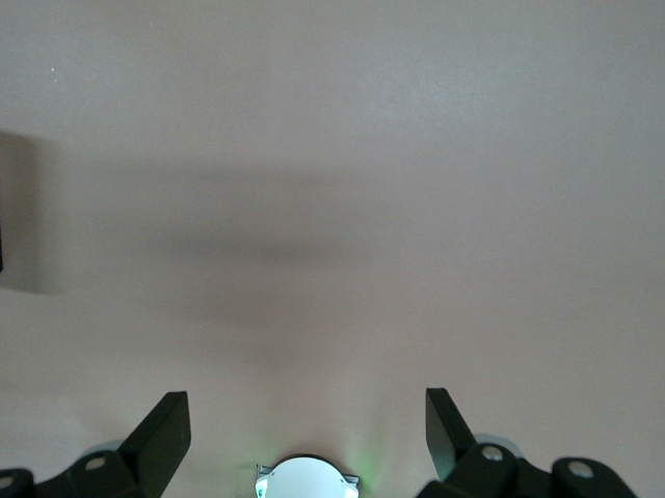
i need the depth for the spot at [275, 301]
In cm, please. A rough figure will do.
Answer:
The camera is 64 centimeters from the spot at [275, 301].
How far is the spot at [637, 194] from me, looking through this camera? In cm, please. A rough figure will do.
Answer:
56 centimeters, roughly.
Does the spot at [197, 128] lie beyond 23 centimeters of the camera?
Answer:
Yes.
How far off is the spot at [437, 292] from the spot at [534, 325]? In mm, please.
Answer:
Looks like 162 millimeters.
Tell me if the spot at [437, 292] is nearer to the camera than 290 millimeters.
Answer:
No.
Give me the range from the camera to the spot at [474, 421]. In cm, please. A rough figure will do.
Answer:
I'd say 68 centimeters.
